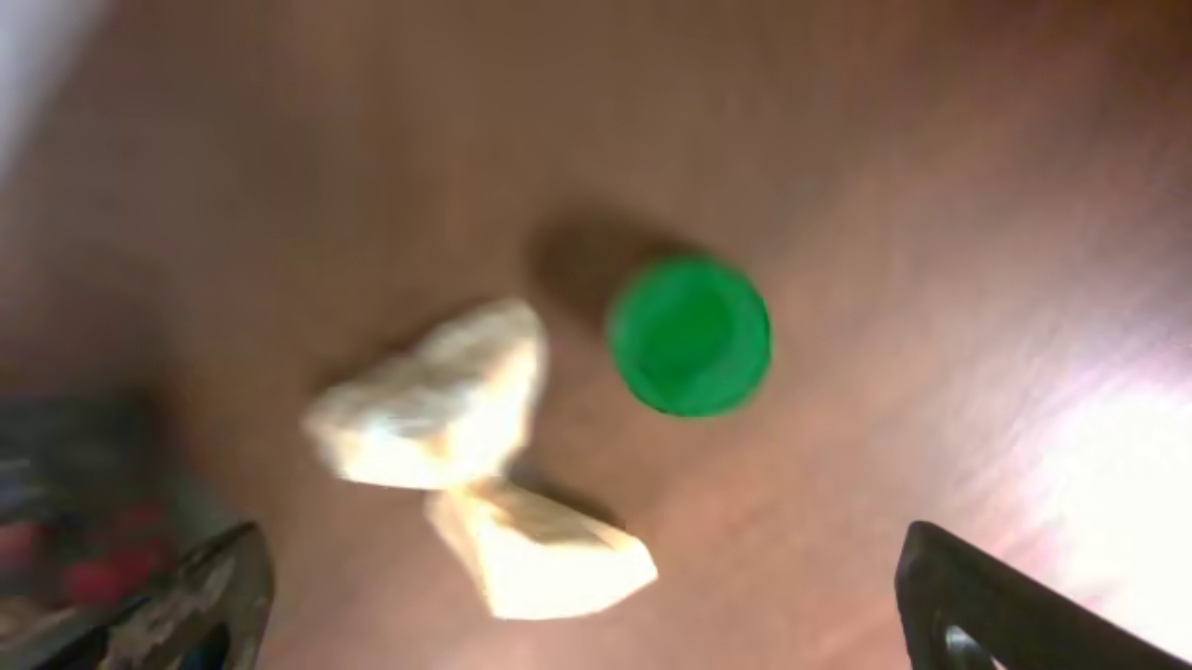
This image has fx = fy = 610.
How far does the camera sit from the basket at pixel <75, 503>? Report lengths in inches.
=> About 13.8 in.
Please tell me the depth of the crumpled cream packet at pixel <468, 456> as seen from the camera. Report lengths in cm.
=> About 30.3 cm.
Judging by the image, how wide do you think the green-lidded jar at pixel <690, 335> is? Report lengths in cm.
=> About 6.7 cm.
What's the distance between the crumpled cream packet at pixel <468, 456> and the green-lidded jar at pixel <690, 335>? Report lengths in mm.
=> About 130 mm.
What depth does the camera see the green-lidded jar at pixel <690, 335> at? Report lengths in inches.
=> About 9.8 in.
